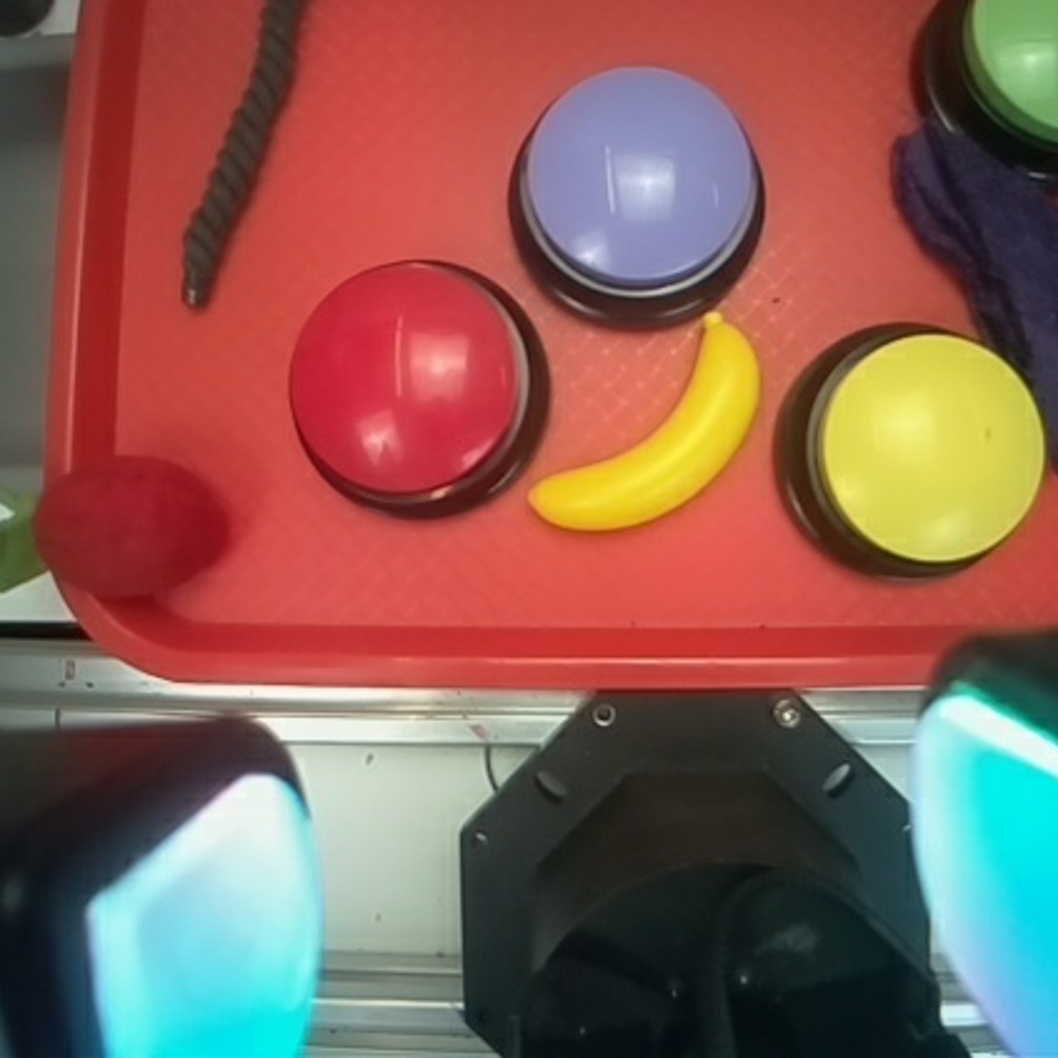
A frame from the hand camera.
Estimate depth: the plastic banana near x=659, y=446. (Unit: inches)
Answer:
10.3 inches.
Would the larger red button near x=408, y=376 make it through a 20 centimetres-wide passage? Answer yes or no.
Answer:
Yes.
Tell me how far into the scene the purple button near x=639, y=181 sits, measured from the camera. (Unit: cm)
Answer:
25.1 centimetres.
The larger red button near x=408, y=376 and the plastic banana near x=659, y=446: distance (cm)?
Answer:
8.0 centimetres.
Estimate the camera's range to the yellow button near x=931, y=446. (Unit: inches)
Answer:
9.7 inches.
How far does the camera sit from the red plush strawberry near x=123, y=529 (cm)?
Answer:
24.5 centimetres.
